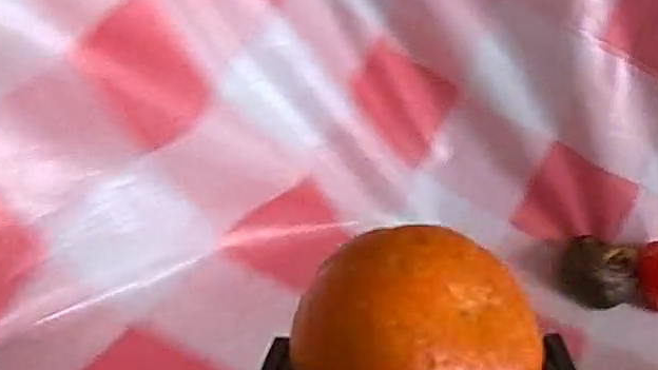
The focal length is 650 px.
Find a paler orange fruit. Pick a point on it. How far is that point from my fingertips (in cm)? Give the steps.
Where the fingertips would meet: at (422, 364), depth ~ 13.1 cm
Paler orange fruit: at (414, 336), depth ~ 9.7 cm
Ahead = object depth - fingertip depth = 9.7 - 13.1 = -3.4 cm
Right of the fingertips ~ -0.1 cm
Down from the fingertips ~ -1.3 cm
Total distance = sqrt(ahead**2 + right**2 + down**2) = sqrt((-3.4)**2 + (-0.1)**2 + (-1.3)**2) = 3.6 cm
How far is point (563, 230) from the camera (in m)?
0.357
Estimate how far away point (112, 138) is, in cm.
22.7
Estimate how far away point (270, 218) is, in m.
0.292
